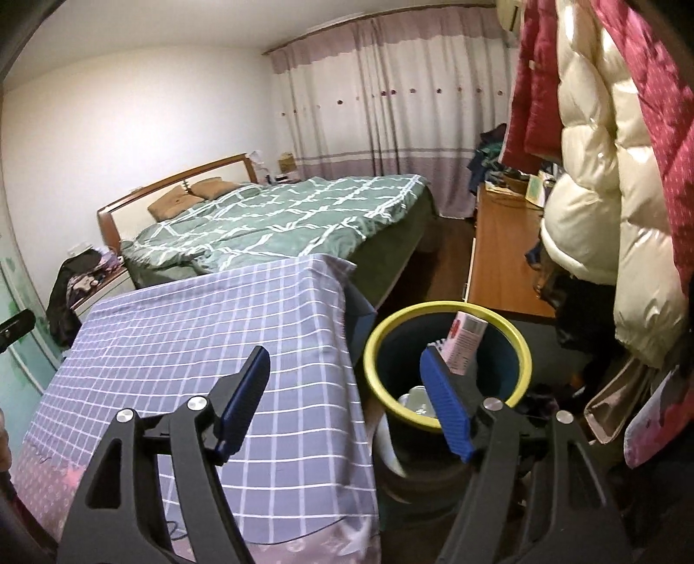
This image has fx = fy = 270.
### hey which is further back, the spot at (160, 212) or the spot at (456, 462)
spot at (160, 212)

### hey which is further back, the spot at (245, 138) or the spot at (445, 100)
spot at (245, 138)

### hey which is further back, the spot at (522, 208) or the spot at (367, 194)
spot at (367, 194)

### Give me the depth of the spot at (555, 246). [m] Number only.
0.30

### Can you measure the spot at (445, 100) to the spot at (456, 462)? [m] Number only.
2.92

